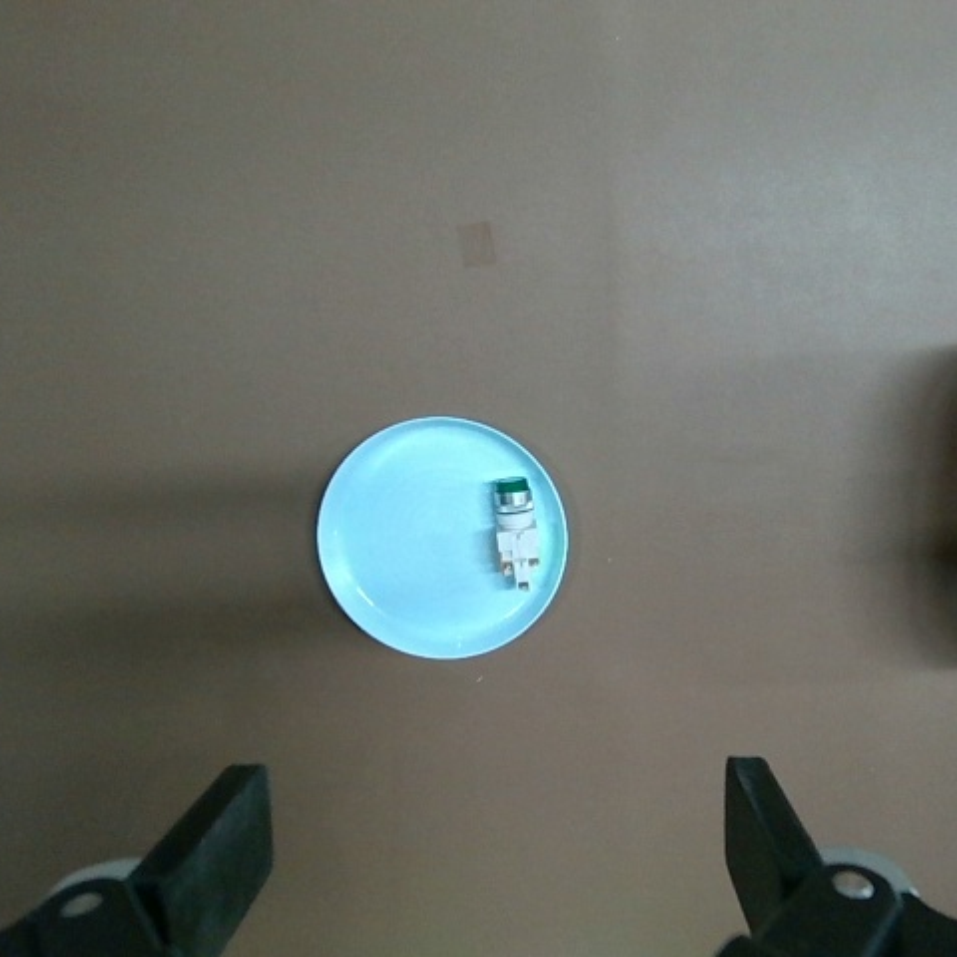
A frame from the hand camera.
How far away does the blue plate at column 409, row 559 sit from the point where this was shot in cm?
58.3 cm
gripper has to go left to reach the blue plate? (yes/no)
Yes
